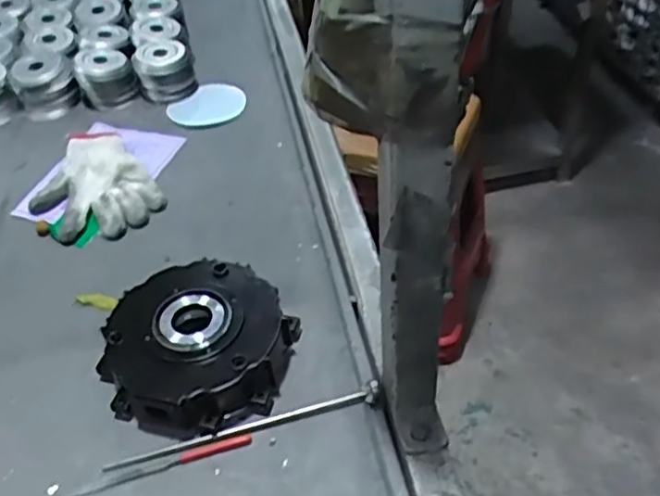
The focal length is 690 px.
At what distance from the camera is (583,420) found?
1484 millimetres

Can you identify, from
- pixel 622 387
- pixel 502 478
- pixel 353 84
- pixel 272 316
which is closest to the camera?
pixel 353 84

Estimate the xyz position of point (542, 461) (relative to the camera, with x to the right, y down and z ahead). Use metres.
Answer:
(0.432, 0.432, 1.414)

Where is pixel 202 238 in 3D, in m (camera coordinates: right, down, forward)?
(-0.151, -0.011, 0.817)

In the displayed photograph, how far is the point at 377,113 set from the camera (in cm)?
40.2

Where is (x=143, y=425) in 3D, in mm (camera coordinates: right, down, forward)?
(-170, 161, 623)

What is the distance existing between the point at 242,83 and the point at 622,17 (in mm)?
1520

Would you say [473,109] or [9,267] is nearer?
[9,267]

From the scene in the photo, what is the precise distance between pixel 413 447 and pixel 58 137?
0.65 m

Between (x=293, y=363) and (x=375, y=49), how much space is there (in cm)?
37.2

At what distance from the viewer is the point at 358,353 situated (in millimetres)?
676

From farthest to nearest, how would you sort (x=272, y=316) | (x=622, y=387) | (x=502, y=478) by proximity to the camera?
(x=622, y=387)
(x=502, y=478)
(x=272, y=316)

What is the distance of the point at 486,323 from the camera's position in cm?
163.0

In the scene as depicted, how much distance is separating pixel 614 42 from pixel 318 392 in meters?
1.94

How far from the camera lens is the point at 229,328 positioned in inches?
25.47

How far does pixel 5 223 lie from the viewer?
0.84m

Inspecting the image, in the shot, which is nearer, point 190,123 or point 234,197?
point 234,197

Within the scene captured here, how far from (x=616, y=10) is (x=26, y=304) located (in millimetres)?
1937

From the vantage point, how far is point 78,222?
82.5cm

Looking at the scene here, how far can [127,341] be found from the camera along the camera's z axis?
64.0 cm

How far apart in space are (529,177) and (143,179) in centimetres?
134.9

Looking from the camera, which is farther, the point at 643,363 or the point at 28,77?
the point at 643,363

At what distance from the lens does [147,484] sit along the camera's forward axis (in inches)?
23.02
